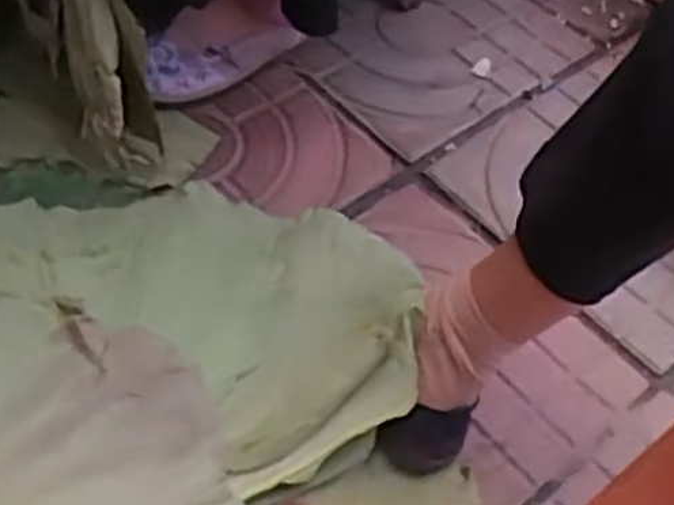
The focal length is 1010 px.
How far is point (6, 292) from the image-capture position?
30.51 inches

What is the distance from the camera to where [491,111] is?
103.7 cm

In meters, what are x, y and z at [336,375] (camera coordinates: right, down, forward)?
(0.000, 0.088, 0.747)

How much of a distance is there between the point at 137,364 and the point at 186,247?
0.389 ft

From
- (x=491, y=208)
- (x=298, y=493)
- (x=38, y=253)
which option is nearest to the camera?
(x=298, y=493)

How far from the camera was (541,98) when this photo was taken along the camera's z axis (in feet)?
3.429

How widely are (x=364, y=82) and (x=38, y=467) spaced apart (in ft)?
1.702

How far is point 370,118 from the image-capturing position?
101.5 centimetres

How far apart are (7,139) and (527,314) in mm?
502

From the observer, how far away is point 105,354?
733 millimetres

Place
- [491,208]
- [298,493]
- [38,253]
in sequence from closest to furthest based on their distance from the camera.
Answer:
[298,493], [38,253], [491,208]

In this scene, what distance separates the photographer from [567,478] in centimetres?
80.3

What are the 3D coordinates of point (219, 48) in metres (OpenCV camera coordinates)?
(-0.115, -0.202, 0.984)

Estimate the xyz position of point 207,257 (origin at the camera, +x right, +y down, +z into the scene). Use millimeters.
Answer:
(-101, 2, 805)

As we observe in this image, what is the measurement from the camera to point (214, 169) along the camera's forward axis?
96.2 cm

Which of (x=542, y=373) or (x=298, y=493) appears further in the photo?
(x=542, y=373)

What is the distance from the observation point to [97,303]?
762mm

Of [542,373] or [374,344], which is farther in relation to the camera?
[542,373]

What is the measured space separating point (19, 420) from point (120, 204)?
247 millimetres

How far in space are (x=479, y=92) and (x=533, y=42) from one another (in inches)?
3.90

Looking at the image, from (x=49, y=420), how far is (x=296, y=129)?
16.06 inches

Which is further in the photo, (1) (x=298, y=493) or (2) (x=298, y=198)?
(2) (x=298, y=198)

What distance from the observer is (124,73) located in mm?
841
